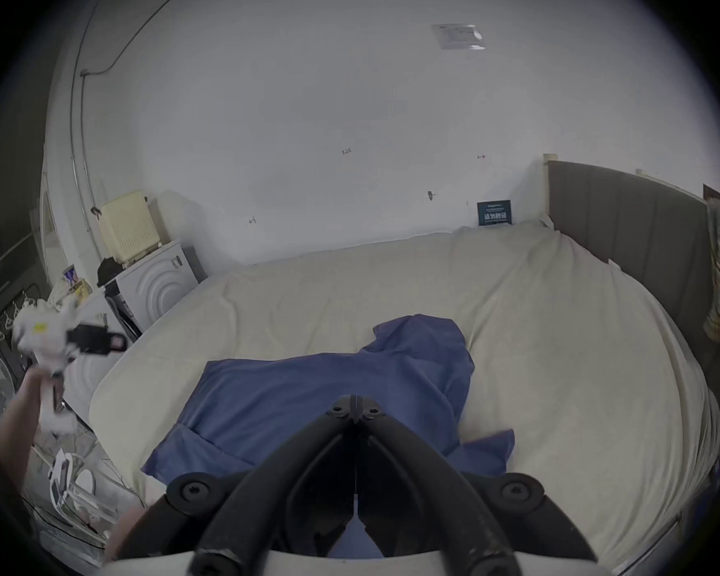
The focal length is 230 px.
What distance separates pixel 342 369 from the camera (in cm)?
41.2

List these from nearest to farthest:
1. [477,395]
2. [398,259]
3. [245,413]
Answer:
[477,395], [245,413], [398,259]

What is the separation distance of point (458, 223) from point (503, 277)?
0.57 meters

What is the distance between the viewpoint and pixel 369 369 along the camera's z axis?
39.4 centimetres

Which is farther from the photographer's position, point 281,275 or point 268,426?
point 281,275

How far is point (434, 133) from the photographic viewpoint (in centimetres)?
85.8

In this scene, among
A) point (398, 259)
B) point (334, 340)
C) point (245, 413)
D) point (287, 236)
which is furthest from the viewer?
point (287, 236)

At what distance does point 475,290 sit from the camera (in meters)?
0.54

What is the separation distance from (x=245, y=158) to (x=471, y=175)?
1160mm

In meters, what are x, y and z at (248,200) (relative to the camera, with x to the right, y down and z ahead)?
(-0.630, -0.506, 1.168)

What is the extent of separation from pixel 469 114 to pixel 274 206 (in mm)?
1090

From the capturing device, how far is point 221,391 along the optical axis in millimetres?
428

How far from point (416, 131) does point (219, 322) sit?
3.676ft

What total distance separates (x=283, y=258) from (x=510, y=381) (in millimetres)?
1264

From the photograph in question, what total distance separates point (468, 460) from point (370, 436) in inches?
9.82

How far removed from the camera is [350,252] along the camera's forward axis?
3.390 ft

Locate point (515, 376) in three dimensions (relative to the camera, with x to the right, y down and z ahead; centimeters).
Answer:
(26.1, 14.4, 31.2)

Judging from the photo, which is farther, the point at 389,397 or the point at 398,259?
the point at 398,259

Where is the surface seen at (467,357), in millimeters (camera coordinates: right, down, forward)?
(184, 118, 358)

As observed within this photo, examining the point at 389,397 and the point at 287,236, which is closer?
the point at 389,397

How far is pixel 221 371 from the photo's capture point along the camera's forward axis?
48.6 centimetres

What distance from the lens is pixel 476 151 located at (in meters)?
0.86

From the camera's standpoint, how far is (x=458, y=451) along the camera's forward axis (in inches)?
9.27
